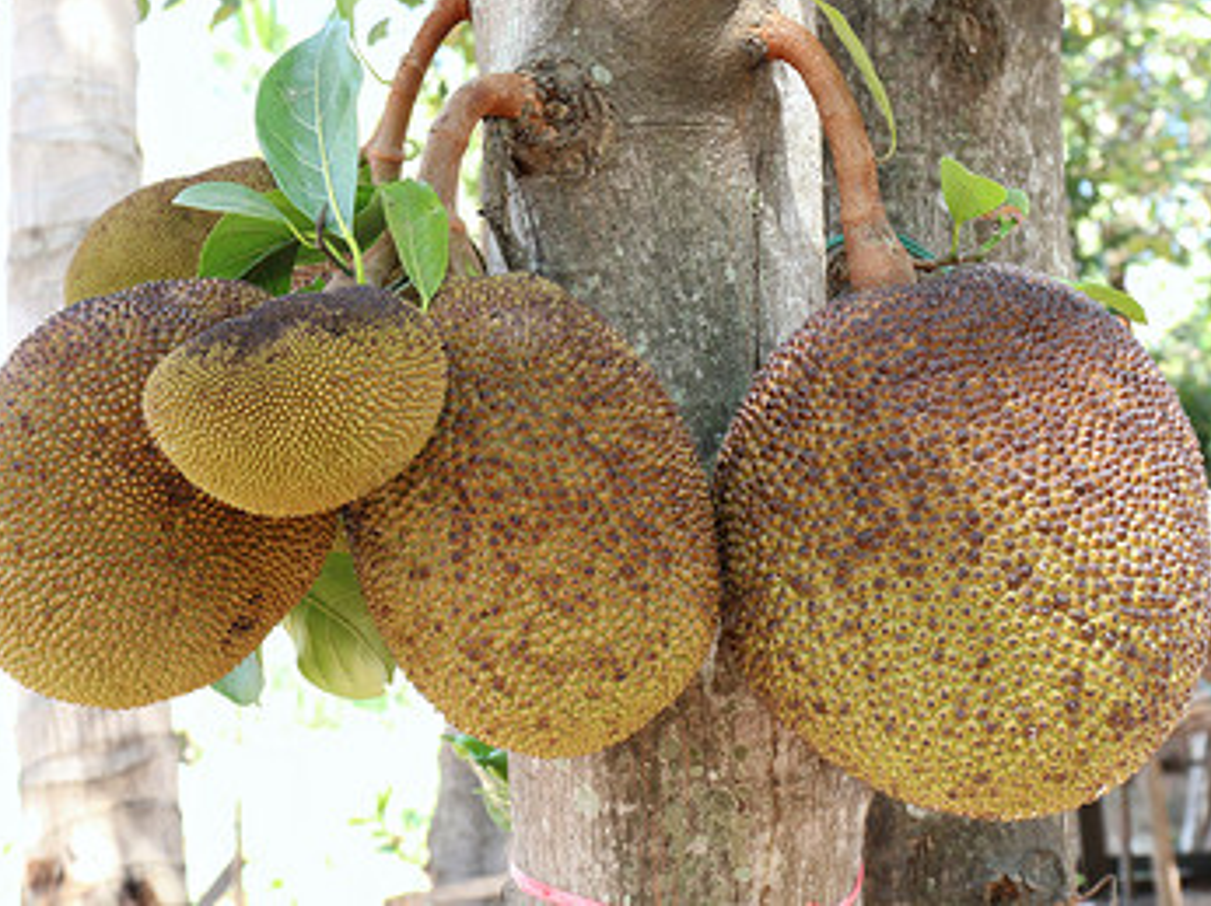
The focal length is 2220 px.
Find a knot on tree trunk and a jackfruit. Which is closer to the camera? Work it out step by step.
Knot on tree trunk: pixel (565, 120), depth ≈ 138.3 cm
Jackfruit: pixel (967, 540), depth ≈ 125.3 cm
Compare the depths: 125.3 < 138.3
Closer: jackfruit
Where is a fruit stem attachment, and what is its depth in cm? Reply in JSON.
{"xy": [848, 155], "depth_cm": 144.2}
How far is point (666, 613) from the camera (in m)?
1.230
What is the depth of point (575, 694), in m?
1.216
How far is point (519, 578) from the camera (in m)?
1.218
